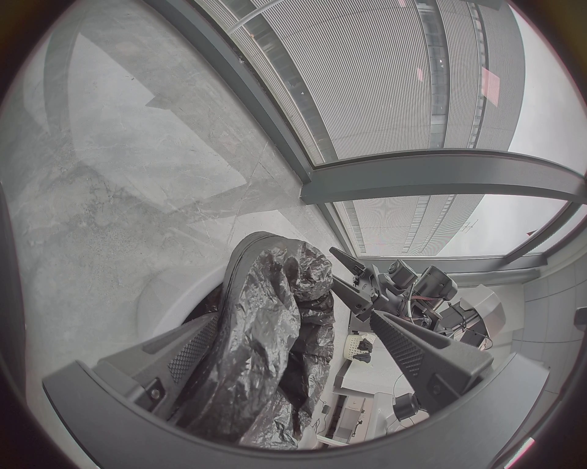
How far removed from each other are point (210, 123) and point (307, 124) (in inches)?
13.23

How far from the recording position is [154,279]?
201 mm

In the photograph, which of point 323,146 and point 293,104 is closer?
point 293,104

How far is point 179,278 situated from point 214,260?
84 mm

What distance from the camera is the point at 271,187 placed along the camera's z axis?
473 millimetres

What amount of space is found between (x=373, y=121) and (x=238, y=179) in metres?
0.47

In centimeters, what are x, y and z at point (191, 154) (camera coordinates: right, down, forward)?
(-19.6, -15.6, 25.2)

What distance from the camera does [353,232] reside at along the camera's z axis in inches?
47.01

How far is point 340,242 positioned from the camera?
3.791ft

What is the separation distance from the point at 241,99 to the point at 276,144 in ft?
0.59

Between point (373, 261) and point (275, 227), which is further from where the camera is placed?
point (373, 261)

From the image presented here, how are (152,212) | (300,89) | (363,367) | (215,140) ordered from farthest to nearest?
(363,367), (300,89), (215,140), (152,212)

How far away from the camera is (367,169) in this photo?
1.743 ft

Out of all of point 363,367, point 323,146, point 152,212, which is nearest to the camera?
point 152,212

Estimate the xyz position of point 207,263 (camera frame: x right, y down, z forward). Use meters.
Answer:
(-0.174, 0.056, 0.293)

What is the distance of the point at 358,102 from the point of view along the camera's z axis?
37.2cm

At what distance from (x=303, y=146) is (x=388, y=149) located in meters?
0.33

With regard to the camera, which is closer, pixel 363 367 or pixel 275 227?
pixel 275 227

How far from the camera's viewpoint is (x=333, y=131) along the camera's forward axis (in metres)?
0.49

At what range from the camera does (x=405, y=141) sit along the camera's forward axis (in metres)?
0.45

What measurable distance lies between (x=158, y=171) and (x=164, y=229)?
10.0cm

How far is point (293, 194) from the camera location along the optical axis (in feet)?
1.90

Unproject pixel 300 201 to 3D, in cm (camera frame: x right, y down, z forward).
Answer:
(2.7, -13.9, 62.8)
